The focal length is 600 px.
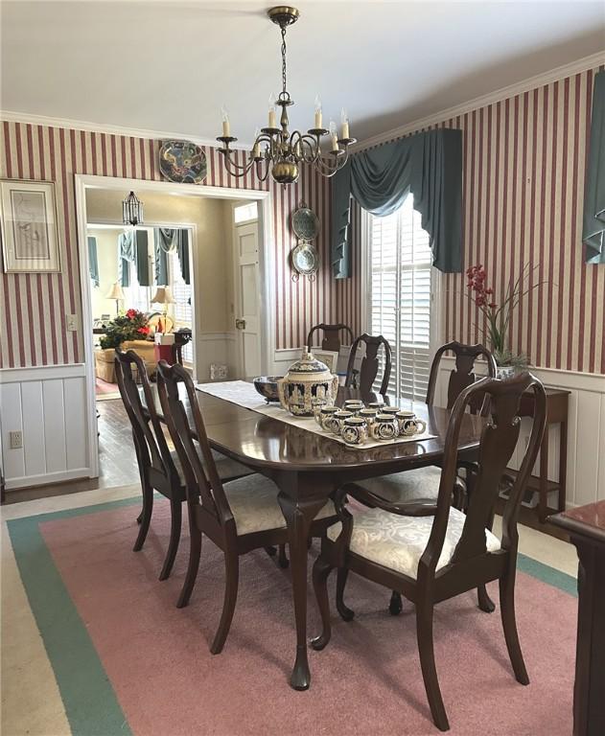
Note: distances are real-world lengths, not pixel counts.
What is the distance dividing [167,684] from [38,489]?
2.57 meters

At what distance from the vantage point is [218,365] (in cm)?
784

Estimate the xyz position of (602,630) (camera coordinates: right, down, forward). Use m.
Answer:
(0.65, 0.57, 1.31)

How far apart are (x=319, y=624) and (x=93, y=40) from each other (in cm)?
288

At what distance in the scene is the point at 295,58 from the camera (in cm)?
317

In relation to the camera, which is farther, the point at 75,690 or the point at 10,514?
the point at 10,514

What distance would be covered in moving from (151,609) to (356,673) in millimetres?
959

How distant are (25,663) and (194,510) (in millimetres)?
819

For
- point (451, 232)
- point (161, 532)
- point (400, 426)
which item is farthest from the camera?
point (451, 232)

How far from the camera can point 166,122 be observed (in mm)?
4316

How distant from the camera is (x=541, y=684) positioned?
2.07 meters

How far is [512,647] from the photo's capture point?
210 centimetres

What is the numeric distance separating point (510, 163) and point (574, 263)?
0.82m

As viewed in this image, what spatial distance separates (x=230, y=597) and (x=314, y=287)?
3702mm

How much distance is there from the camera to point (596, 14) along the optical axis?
2736mm

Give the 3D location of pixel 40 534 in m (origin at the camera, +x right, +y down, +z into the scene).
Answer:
(-1.49, 0.95, 3.43)

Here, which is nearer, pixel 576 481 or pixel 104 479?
pixel 576 481

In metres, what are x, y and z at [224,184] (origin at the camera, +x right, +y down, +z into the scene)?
(-0.64, -1.50, 4.93)

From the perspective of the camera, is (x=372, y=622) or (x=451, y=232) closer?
(x=372, y=622)

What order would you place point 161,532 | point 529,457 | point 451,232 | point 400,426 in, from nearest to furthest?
point 529,457 < point 400,426 < point 161,532 < point 451,232

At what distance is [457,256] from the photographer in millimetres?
4203

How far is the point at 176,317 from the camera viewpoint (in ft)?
34.5

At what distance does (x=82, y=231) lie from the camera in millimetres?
4340
